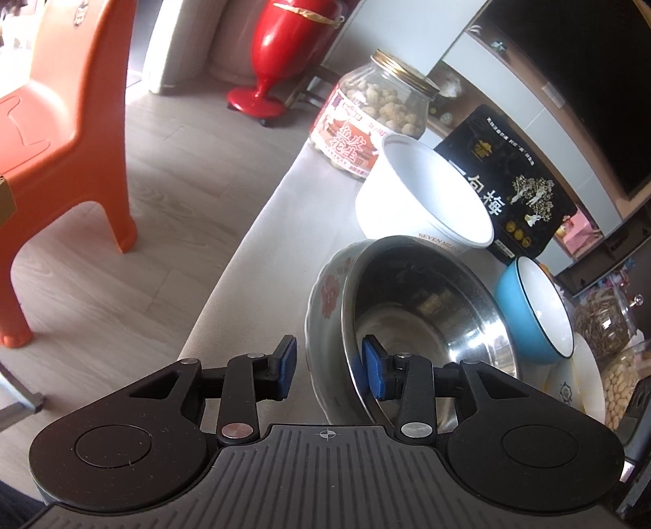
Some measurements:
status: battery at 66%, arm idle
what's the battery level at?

the battery is at 66%.

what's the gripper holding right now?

it isn't holding anything; its jaws are open.

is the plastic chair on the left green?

no, it's orange.

what is distance of point (368,227) to the camera
Measure in cm. Leave out the unit.

29.0

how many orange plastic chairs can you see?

just one

